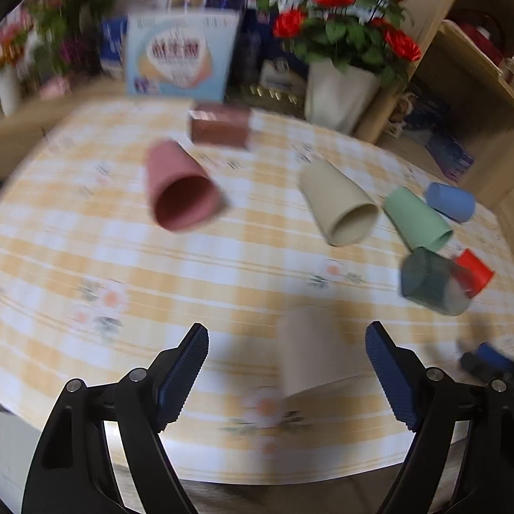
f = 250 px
Query: When the pink cup at column 183, row 195 and the beige cup at column 344, row 211 are slid together sideways, which edge of the beige cup at column 344, row 211 makes contact, right or left?
Result: left
Query: In a selfie-style mirrored version of this photo, is the beige cup at column 344, row 211 on the right side?
Result: no
Query: For a person standing where the camera is and facing the same way, which hand, right or left, is nearer to the yellow checked cloth at column 78, row 288?
Result: left
